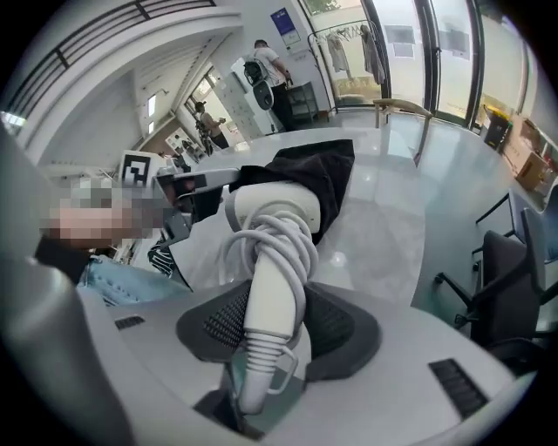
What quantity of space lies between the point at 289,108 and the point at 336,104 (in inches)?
39.02

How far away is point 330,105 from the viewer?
1888mm

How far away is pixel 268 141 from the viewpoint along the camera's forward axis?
22.93 inches

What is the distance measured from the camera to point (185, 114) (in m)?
4.052

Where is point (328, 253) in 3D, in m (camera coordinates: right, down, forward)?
(0.088, 0.063, 0.232)

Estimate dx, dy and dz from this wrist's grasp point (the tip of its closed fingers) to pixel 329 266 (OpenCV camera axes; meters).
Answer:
(0.093, 0.032, 0.112)

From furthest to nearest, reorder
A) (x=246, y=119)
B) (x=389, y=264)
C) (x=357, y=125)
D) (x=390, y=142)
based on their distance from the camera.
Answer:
(x=246, y=119), (x=357, y=125), (x=390, y=142), (x=389, y=264)

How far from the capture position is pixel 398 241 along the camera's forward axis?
188 mm

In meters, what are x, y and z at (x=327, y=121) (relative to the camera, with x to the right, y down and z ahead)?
(0.824, -1.730, 1.952)

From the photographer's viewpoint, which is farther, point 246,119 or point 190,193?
point 246,119

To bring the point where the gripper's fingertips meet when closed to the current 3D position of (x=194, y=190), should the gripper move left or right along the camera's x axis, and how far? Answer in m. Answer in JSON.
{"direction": "left", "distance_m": 0.126}

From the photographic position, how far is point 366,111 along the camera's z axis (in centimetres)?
172.5

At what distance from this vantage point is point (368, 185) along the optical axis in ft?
0.890

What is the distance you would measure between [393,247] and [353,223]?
8.7 cm

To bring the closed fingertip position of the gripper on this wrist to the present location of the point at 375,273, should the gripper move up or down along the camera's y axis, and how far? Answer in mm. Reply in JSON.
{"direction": "down", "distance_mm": 38}

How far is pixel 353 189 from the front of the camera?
11.01 inches

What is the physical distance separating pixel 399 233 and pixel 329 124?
243.9 cm

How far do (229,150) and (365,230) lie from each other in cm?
86.2

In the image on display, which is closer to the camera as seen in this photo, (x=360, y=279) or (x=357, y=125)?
(x=360, y=279)

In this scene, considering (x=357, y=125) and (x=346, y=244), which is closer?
(x=346, y=244)

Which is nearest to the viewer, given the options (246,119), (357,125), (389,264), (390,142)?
(389,264)

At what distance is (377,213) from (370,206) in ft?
0.075

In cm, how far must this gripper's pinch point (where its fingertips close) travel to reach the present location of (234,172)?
18.5

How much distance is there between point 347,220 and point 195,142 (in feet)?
22.174

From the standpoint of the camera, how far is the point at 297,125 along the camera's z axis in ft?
7.394

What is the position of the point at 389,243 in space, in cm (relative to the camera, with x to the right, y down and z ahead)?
(19.4, 4.3, 19.5)

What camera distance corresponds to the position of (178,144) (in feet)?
15.319
